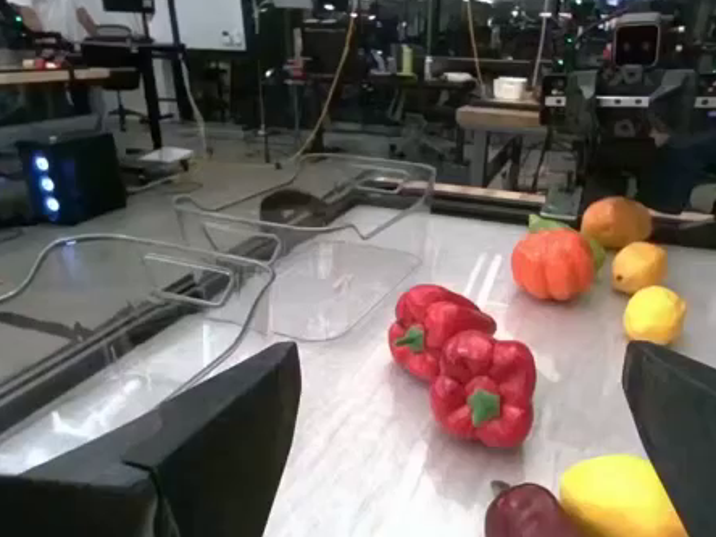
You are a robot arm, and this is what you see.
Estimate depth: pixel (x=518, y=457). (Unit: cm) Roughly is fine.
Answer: Approximately 33 cm.
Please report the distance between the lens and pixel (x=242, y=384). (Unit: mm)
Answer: Approximately 86 mm.
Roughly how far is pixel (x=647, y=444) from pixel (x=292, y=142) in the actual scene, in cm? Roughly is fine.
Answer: Approximately 514 cm.
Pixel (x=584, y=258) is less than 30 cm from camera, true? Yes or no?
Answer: No.
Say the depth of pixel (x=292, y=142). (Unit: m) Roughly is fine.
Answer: Approximately 5.04 m.
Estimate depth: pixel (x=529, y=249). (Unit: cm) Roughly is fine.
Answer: Approximately 51 cm.
